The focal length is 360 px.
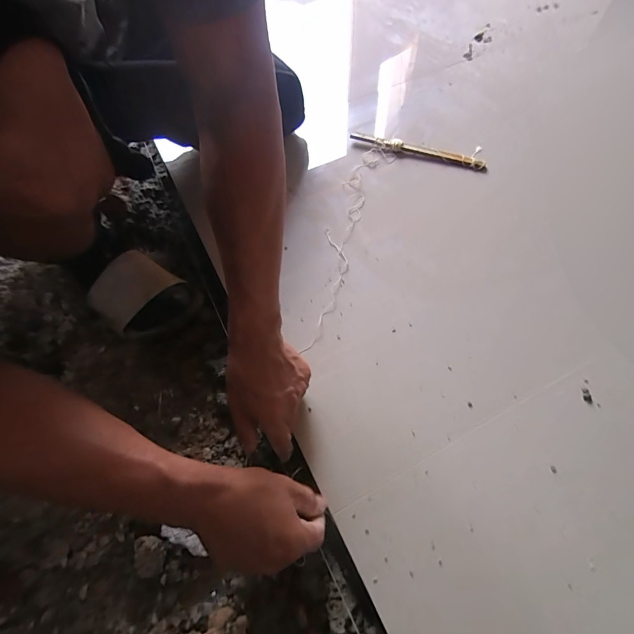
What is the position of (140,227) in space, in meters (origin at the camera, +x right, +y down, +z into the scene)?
(-0.294, -0.149, 0.592)

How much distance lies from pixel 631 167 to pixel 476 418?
78.8cm

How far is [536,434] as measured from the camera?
37.1 cm

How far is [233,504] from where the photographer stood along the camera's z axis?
0.879 ft

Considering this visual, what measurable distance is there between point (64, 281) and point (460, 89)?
77.8cm

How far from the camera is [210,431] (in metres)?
0.414

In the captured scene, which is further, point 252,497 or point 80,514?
point 80,514

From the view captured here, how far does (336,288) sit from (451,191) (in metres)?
0.265

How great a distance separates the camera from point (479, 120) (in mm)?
637

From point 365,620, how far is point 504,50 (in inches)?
40.89

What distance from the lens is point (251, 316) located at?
0.332 meters

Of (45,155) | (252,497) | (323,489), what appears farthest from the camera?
(323,489)

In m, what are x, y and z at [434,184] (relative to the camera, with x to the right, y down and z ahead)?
(0.187, -0.212, 0.569)

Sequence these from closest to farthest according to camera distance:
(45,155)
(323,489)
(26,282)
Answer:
(45,155)
(323,489)
(26,282)

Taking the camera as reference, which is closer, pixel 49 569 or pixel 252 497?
pixel 252 497

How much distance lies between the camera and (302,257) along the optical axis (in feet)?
1.647

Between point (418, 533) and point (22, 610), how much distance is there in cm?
36.3

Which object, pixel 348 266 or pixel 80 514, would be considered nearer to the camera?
pixel 80 514

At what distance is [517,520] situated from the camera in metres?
0.332

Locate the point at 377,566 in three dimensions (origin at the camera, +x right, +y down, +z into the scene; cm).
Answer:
(5.4, 22.4, 32.1)

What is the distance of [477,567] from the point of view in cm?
31.7

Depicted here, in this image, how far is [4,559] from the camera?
336mm

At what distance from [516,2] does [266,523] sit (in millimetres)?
1269
